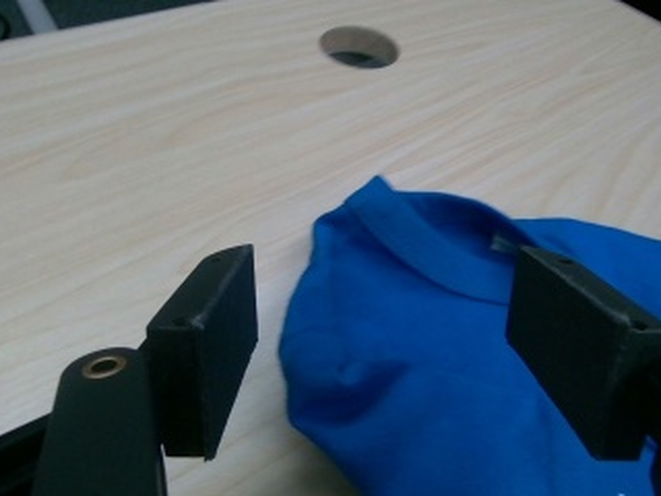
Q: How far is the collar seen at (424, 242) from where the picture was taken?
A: ~178 mm
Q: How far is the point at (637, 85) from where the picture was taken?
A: ~284 mm
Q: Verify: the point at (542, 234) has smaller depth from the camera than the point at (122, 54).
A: yes
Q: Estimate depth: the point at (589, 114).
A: ~258 mm
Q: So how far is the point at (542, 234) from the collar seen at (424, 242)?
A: ~57 mm
